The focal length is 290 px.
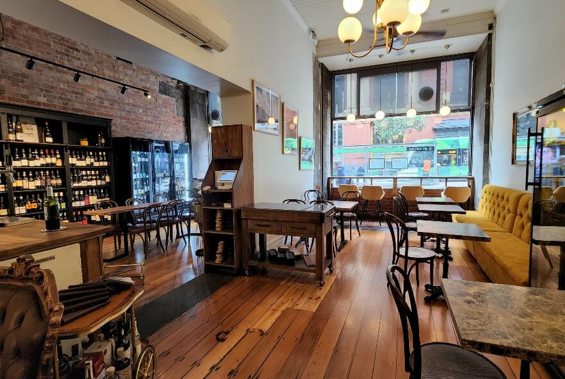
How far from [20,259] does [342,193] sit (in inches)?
261

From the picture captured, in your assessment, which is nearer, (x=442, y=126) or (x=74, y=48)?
(x=74, y=48)

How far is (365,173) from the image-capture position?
27.7ft

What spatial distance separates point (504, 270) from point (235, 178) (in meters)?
3.05

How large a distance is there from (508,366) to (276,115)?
13.6 ft

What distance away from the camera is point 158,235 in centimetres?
499

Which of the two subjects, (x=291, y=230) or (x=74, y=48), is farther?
(x=74, y=48)

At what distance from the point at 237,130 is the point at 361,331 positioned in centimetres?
268

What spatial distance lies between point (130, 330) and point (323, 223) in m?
2.22

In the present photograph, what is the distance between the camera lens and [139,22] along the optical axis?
2.49 meters

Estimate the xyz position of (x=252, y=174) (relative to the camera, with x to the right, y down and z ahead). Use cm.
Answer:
(-43, -22, 412)

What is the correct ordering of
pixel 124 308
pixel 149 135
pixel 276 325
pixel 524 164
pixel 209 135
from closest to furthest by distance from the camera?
pixel 124 308 → pixel 276 325 → pixel 524 164 → pixel 149 135 → pixel 209 135

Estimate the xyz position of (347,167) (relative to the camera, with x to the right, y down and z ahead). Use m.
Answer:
(1.92, -0.64, 8.58)

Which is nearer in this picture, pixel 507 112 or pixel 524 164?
pixel 524 164

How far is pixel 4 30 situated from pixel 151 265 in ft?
14.0

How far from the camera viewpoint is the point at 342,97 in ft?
27.3

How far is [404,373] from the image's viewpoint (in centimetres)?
195

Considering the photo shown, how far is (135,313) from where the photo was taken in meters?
2.82

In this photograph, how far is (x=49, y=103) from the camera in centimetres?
501

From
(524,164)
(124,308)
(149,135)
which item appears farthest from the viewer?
(149,135)

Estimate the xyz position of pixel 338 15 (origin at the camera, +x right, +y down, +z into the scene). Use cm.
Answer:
(114, -358, 593)

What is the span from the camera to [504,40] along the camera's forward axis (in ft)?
17.4

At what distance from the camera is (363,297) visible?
3.09 metres
